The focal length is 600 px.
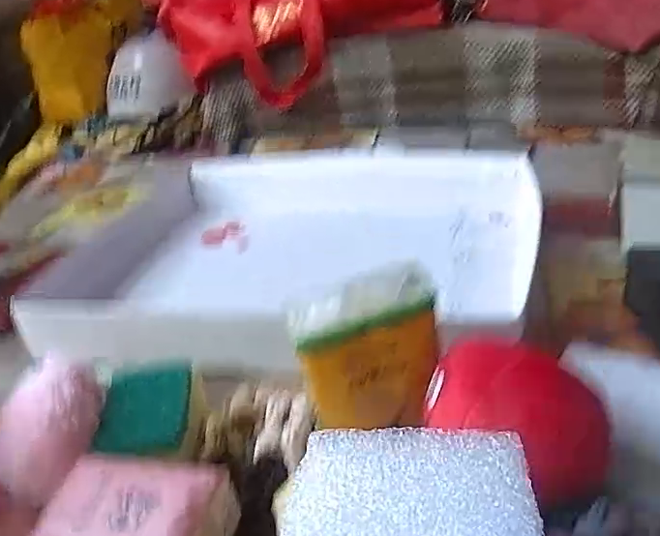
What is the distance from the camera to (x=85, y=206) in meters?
0.672

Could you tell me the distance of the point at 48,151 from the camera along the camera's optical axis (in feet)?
3.333

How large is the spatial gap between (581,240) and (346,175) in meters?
0.197

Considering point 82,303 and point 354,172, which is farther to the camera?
point 354,172

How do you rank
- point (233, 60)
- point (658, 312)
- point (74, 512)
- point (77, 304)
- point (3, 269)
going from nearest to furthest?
point (74, 512) < point (658, 312) < point (77, 304) < point (3, 269) < point (233, 60)

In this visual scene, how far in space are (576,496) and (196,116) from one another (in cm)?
92.8

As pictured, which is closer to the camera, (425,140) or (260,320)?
(260,320)

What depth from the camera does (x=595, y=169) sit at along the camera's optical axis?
0.533 metres

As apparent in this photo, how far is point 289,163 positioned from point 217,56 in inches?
16.13

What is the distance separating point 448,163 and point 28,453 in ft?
1.214

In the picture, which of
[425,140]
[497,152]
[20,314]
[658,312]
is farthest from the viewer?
[425,140]

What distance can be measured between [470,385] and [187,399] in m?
0.129

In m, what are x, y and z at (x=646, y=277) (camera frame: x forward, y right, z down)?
(0.284, 0.165, -0.001)

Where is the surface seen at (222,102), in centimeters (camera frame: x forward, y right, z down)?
(89.1, -16.8, -26.0)

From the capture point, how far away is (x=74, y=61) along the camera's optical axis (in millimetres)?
979

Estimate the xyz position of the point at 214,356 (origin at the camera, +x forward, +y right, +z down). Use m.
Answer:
(0.303, -0.060, 0.044)

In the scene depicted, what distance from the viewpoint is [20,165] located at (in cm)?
103.7

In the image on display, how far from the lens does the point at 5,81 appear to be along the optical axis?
3.702 ft

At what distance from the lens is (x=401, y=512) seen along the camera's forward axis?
0.354ft

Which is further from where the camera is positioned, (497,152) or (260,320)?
(497,152)

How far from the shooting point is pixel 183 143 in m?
0.985

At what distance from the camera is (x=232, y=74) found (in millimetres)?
867

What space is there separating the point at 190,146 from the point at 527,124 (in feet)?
1.783
